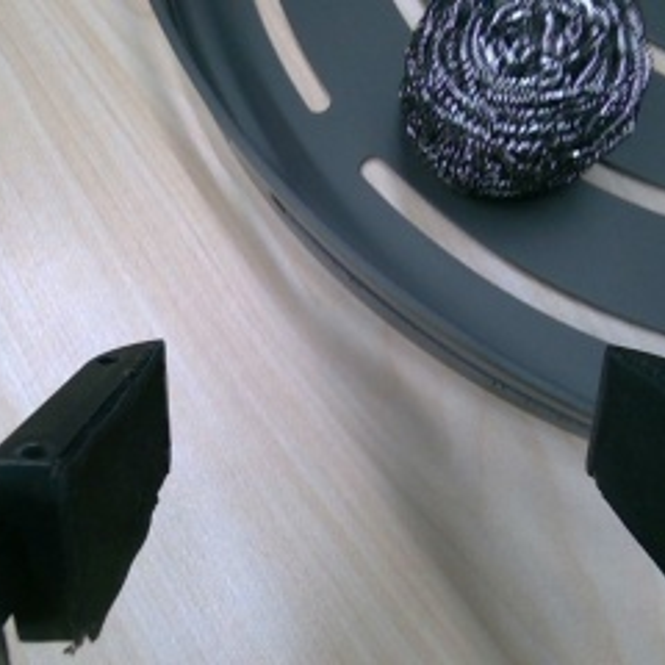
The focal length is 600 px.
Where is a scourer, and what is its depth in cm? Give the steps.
Location: (530, 95)
Edge pixels: (403, 99), (638, 99)
Size in pixels = 638 - 403 = 235 px
True size ≈ 5.6 cm
Depth = focal length × true size / size in pixels = 600 × 5.6 / 235 = 14.3 cm
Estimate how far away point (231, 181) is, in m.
0.184
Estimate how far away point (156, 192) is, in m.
0.186
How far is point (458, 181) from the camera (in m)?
0.164
